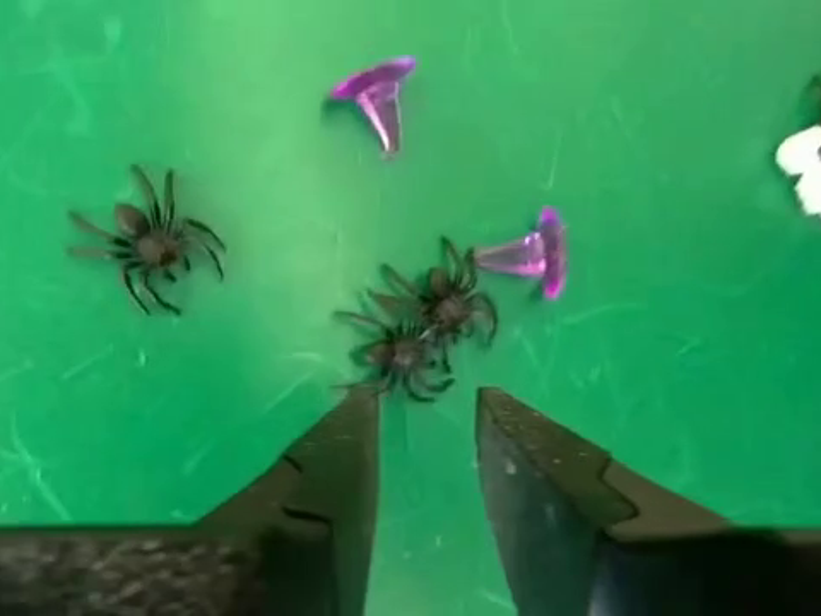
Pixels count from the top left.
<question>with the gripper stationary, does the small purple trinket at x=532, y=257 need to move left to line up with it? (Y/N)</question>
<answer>Y</answer>
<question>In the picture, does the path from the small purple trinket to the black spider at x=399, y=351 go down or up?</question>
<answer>Down</answer>
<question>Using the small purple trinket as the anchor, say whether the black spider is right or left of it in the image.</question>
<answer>Left</answer>
